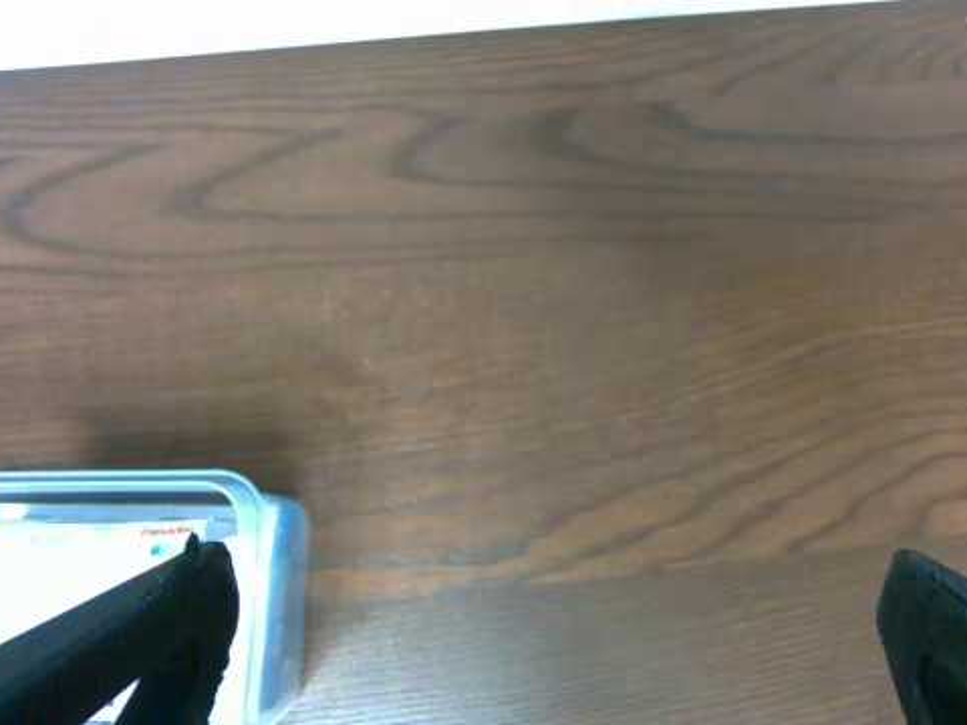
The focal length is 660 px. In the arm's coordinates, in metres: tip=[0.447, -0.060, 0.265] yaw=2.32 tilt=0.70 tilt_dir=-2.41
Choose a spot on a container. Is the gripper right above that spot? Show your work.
Container: at (67, 496)
Going straight down, the gripper lands at: (550, 555)
Error right in the image ≈ -0.253 m
Error up in the image ≈ 0.028 m
Image right, in the arm's axes = (cos(yaw), sin(yaw)) = (cos(2.32), sin(2.32)) = (-0.681, 0.732)
Image up, in the arm's axes = (-sin(yaw), cos(yaw)) = (-0.732, -0.681)
Move = error right × image right + error up × image up = -0.253 × (-0.681, 0.732) + 0.028 × (-0.732, -0.681) = (0.152, -0.204) m
Goal = tip + move = (0.447, -0.060) + (0.152, -0.204) = (0.599, -0.264) m
Distance to move = √(0.152² + (-0.204)²) = 0.254 m
Lined up (within 0.02 m)? 0.254 ≥ 0.02, so no
